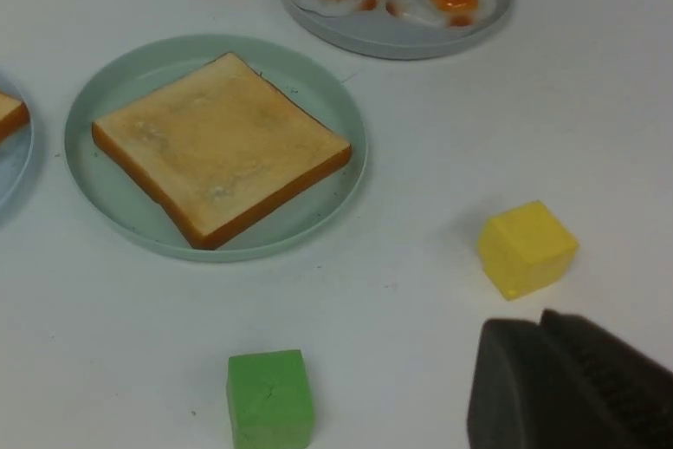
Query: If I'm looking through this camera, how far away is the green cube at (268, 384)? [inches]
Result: About 13.7 inches from the camera.
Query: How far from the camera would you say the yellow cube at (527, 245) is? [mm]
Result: Somewhere near 410 millimetres.
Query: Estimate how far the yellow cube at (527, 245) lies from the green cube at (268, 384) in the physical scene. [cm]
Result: Roughly 16.2 centimetres in a straight line.
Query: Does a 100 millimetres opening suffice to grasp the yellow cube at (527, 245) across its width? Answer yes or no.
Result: yes
